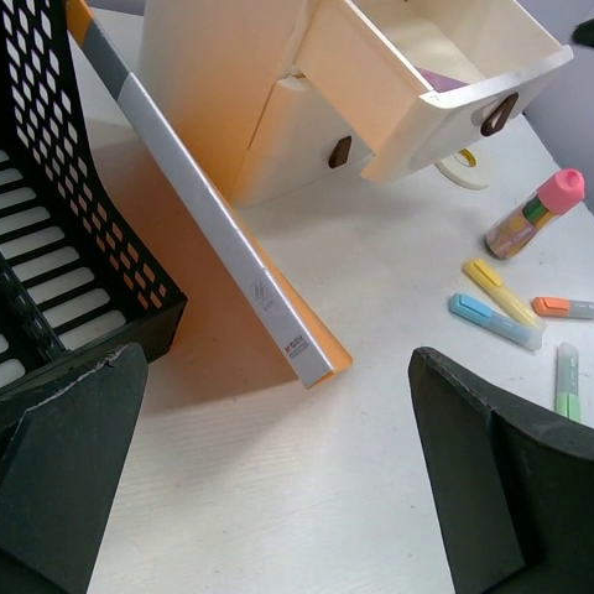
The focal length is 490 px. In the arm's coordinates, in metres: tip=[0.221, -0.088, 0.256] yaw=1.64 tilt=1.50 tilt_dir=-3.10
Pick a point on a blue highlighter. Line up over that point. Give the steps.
Blue highlighter: at (468, 308)
Spot straight below the gripper: (155, 512)
Offset right in the picture ~ 0.299 m
Offset up in the picture ~ 0.230 m
Picture right, in the arm's axes = (cos(yaw), sin(yaw)) = (cos(1.64), sin(1.64)) = (-0.069, 0.998)
Picture up, in the arm's axes = (-sin(yaw), cos(yaw)) = (-0.998, -0.069)
Move = offset right * picture right + offset up * picture up = 0.299 * (-0.069, 0.998) + 0.230 * (-0.998, -0.069) = (-0.250, 0.283) m
Goal = tip + move = (0.221, -0.088) + (-0.250, 0.283) = (-0.029, 0.195) m
Length of the move = sqrt((-0.250)**2 + 0.283**2) = 0.378 m
Lined up already (within 0.02 m)? 0.378 >= 0.02, so no
